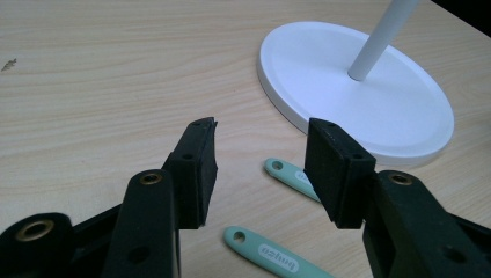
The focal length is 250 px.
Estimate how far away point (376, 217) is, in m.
0.076
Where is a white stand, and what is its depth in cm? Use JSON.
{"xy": [389, 107], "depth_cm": 24.4}
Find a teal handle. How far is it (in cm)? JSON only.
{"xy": [292, 176], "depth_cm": 17.6}
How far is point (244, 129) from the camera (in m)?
0.205
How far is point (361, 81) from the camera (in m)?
0.261
